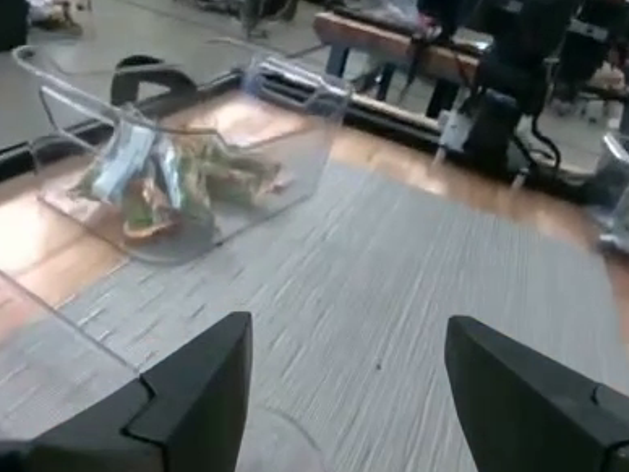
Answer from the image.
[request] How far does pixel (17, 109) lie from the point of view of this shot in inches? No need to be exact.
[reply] around 104 inches
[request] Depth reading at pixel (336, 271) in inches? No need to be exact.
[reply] around 16 inches
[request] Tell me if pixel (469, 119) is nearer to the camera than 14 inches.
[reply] no
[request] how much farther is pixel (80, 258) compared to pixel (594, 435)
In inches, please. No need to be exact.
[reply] around 12 inches
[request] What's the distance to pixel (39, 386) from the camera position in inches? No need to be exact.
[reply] around 10 inches
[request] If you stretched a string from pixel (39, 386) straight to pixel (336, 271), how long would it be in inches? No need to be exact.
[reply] around 9 inches
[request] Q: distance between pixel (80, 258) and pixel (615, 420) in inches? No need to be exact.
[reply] around 14 inches
